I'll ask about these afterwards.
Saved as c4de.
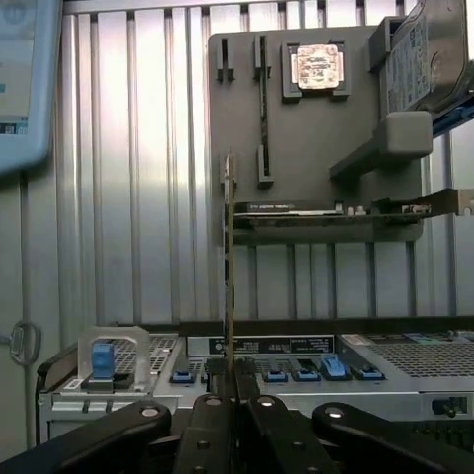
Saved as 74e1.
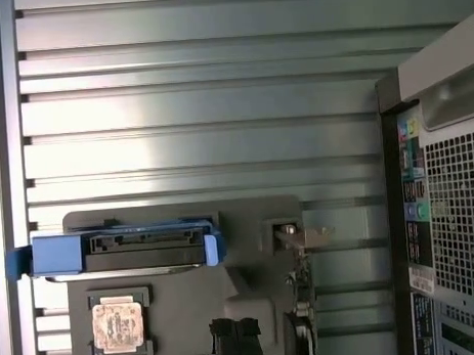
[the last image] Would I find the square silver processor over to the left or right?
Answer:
left
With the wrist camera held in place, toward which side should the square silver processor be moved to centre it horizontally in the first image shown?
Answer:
left
